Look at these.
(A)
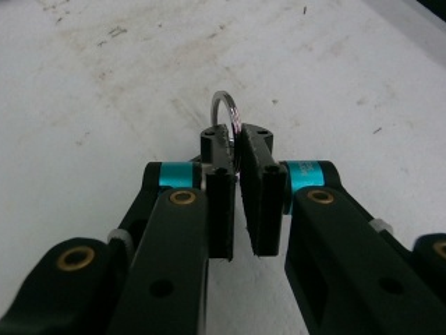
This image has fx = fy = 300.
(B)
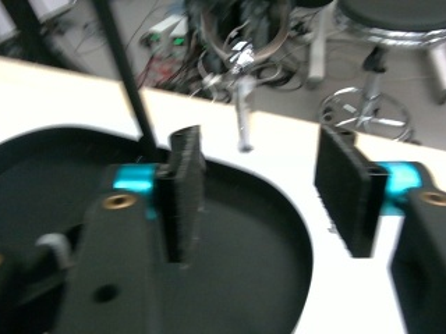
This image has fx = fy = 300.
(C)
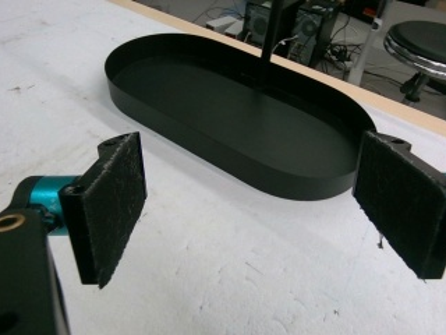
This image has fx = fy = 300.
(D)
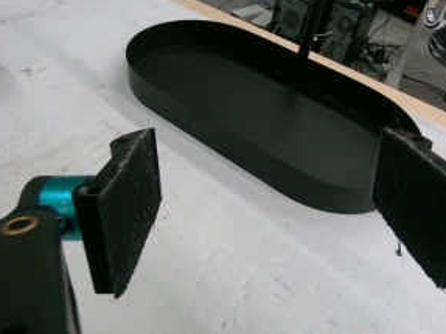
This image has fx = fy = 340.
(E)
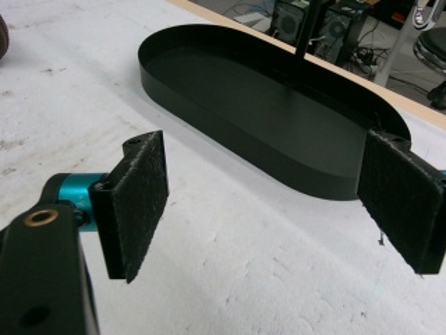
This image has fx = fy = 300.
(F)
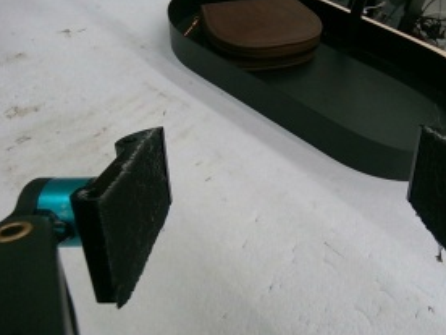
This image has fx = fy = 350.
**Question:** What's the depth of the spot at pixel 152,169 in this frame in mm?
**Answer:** 101

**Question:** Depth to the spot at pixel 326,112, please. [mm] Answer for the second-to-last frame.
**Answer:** 327

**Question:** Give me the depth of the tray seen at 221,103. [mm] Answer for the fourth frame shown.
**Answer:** 331

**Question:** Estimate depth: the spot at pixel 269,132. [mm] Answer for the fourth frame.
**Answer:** 307

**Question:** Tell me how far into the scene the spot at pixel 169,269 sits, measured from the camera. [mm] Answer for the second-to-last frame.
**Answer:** 194

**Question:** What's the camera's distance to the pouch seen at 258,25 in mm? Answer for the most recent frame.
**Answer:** 314

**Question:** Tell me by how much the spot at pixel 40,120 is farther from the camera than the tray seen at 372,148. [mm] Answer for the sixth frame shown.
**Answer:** 42

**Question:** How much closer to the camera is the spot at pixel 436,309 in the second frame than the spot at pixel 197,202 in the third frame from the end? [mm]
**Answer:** 187

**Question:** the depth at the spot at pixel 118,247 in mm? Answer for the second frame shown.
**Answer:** 61

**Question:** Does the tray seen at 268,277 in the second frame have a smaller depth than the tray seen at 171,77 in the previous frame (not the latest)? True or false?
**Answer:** True

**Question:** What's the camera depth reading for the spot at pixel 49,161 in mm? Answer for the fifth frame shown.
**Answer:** 246

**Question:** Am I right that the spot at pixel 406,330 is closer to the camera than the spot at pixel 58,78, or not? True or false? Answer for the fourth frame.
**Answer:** True

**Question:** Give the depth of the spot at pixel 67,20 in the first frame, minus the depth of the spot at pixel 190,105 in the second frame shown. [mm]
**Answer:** -222

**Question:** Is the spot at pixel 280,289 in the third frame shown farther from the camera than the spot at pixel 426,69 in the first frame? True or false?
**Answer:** True

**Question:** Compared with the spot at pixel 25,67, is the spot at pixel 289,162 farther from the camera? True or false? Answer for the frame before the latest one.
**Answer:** False

